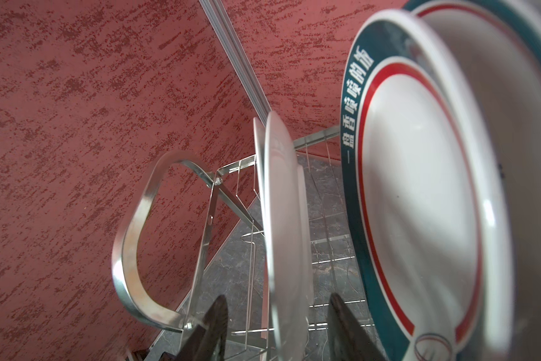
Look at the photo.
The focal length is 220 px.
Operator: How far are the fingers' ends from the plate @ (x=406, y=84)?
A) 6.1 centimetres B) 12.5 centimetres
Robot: B)
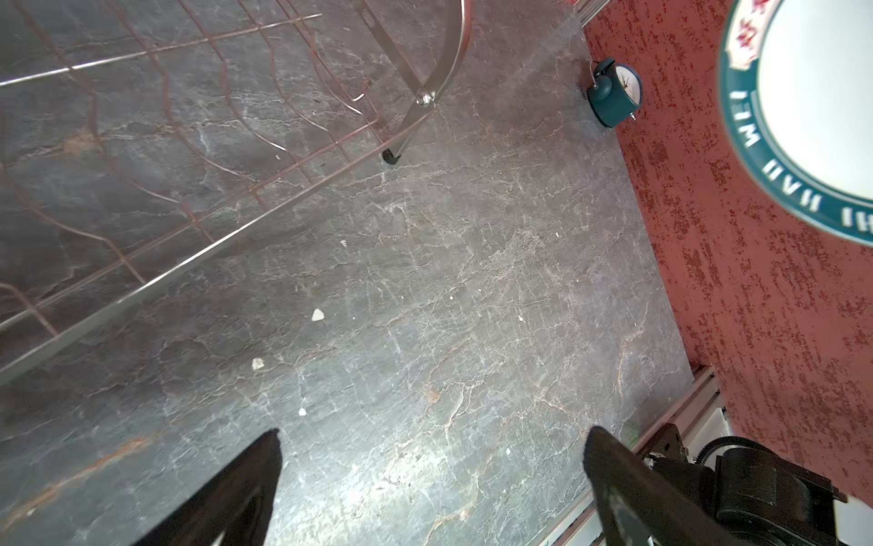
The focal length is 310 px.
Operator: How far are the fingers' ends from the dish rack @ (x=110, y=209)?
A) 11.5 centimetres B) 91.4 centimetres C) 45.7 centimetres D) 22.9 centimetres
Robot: D)
